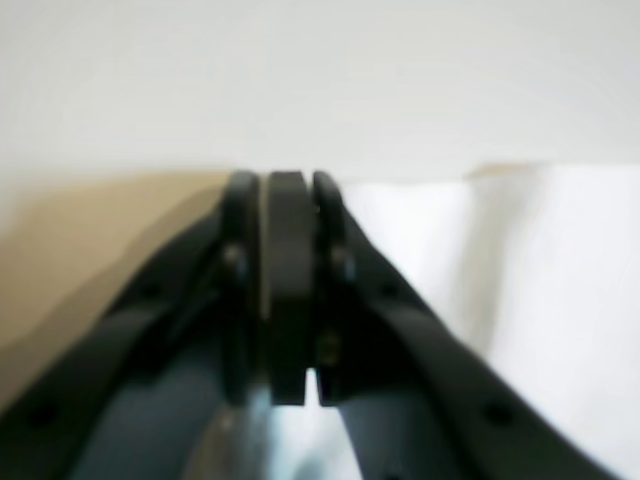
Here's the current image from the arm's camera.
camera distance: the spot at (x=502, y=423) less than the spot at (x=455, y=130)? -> yes
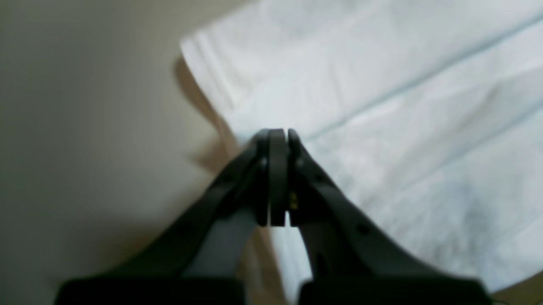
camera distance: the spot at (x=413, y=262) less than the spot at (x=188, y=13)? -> yes
